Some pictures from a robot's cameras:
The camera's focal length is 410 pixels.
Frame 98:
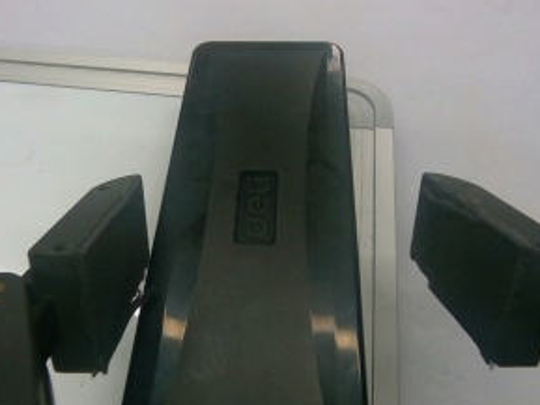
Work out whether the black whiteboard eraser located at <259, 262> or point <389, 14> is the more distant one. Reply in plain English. Point <389, 14>, it's more distant.
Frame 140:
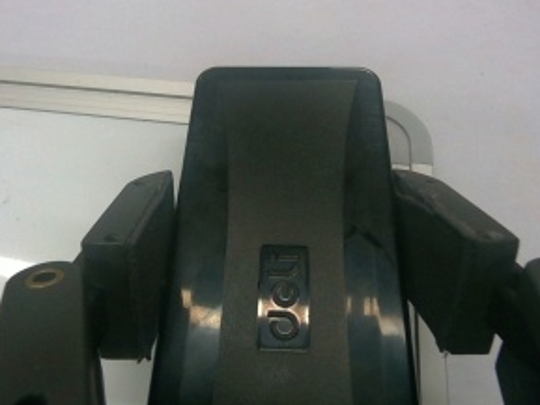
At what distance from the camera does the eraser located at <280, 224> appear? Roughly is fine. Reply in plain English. The eraser located at <280, 224> sits about 8 cm away.
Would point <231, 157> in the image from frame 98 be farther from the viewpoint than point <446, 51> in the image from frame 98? No
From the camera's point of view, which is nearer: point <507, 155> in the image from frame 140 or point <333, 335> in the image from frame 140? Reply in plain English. Looks like point <333, 335> in the image from frame 140.
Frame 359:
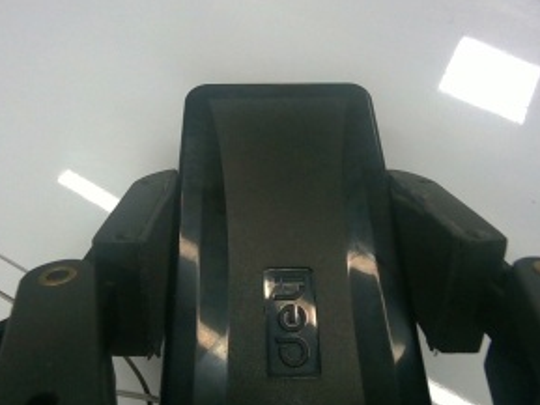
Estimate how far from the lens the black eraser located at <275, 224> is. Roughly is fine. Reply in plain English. Around 8 cm.
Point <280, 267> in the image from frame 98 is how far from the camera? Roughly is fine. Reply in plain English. About 10 cm.
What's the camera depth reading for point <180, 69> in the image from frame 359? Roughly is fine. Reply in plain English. Depth: 15 cm.
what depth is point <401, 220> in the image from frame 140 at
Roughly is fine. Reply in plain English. 9 cm, roughly.
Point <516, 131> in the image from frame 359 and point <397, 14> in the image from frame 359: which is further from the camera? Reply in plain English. Farther: point <397, 14> in the image from frame 359
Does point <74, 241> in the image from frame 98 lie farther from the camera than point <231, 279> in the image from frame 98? No
